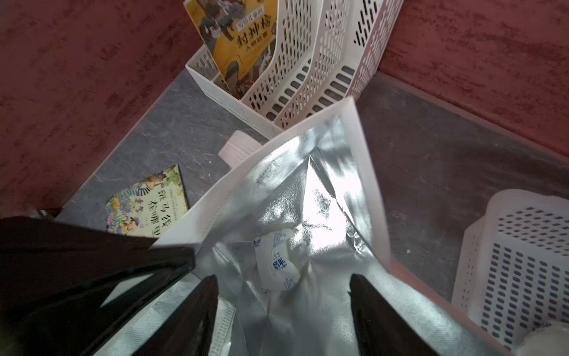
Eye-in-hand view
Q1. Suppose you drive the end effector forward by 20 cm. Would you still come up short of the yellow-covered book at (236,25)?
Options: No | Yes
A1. Yes

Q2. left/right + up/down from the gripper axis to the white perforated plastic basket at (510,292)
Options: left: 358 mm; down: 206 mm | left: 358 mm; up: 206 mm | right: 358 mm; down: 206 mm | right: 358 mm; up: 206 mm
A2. right: 358 mm; down: 206 mm

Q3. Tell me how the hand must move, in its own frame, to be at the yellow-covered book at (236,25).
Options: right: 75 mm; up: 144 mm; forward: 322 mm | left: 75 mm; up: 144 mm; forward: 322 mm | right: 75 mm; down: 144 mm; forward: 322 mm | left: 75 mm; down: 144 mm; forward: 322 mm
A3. left: 75 mm; up: 144 mm; forward: 322 mm

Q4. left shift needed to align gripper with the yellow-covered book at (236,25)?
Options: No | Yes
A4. Yes

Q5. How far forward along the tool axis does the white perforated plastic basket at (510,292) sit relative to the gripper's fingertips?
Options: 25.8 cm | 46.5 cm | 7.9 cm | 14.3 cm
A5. 14.3 cm

